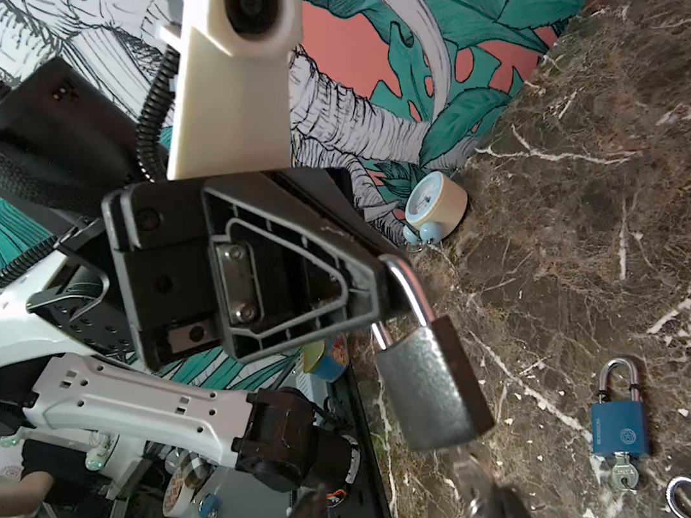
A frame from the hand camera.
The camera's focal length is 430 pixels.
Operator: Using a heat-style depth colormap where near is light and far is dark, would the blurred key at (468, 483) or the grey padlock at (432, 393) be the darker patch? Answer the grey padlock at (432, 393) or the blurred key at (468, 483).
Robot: the blurred key
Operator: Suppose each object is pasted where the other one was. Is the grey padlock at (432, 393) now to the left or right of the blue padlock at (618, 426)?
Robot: right
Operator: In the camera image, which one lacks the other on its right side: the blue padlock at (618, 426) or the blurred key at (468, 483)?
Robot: the blue padlock
